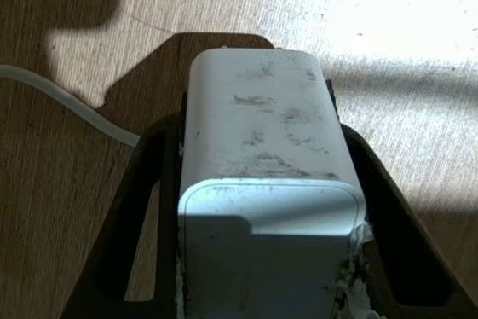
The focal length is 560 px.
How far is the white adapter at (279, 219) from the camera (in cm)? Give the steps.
Real size ≈ 3.0 cm
Edges: (178, 221), (366, 219)
Size in the image = √((366 − 178)² + (221 − 219)²) = 188 px
Depth = focal length × real size / size in the image = 560 × 3.0 / 188 = 8.9 cm
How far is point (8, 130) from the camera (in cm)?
14.2
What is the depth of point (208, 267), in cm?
9.5
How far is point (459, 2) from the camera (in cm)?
13.1
